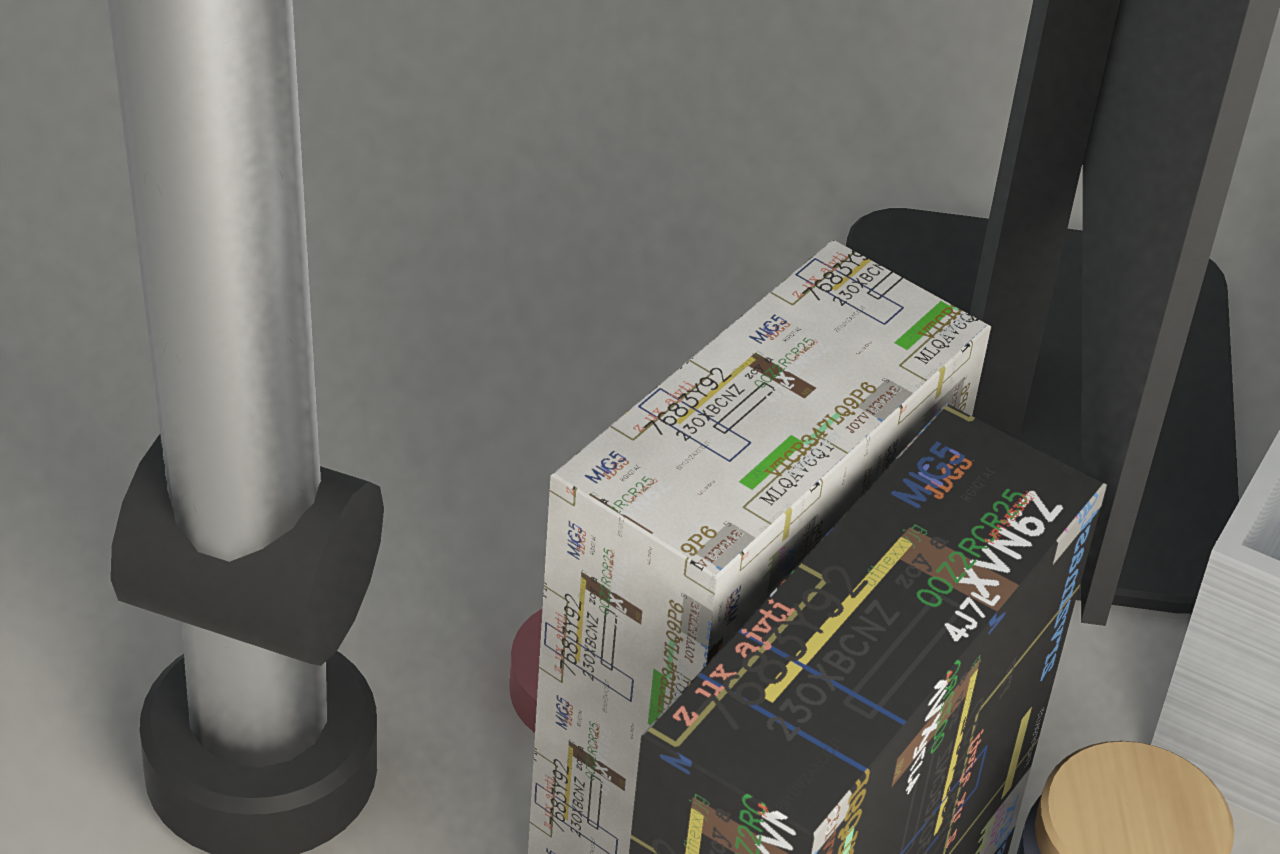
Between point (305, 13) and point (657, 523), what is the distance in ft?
1.925

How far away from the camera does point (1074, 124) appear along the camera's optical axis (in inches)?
40.13

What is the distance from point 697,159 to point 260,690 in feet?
1.405

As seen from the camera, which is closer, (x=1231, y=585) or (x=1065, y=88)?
(x=1231, y=585)

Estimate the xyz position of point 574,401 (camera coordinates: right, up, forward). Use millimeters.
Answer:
(-27, 11, 1143)

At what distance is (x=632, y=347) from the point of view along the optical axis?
1.169 metres

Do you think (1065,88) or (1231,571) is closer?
(1231,571)

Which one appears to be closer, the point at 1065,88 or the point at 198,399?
the point at 198,399

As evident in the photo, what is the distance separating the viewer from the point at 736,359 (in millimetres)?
860

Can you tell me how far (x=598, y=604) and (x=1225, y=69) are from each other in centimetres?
25.3

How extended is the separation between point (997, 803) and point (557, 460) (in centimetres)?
27.8

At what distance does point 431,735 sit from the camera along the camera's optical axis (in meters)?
1.013

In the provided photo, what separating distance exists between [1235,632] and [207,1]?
17.57 inches

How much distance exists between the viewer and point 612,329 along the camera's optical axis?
3.859 feet

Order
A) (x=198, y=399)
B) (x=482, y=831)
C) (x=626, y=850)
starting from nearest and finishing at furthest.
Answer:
(x=198, y=399), (x=626, y=850), (x=482, y=831)

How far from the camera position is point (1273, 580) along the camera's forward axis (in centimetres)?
93.5

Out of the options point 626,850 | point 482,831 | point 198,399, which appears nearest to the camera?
point 198,399

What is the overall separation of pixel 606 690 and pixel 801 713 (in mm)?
115

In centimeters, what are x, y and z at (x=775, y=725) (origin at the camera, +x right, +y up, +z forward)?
(3.8, -8.3, 76.1)

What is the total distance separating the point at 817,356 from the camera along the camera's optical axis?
0.864 metres

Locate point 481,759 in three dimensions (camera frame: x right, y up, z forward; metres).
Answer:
(-0.058, -0.123, 1.006)

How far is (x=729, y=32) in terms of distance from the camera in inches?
52.48

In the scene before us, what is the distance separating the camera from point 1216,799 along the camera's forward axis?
2.814 feet
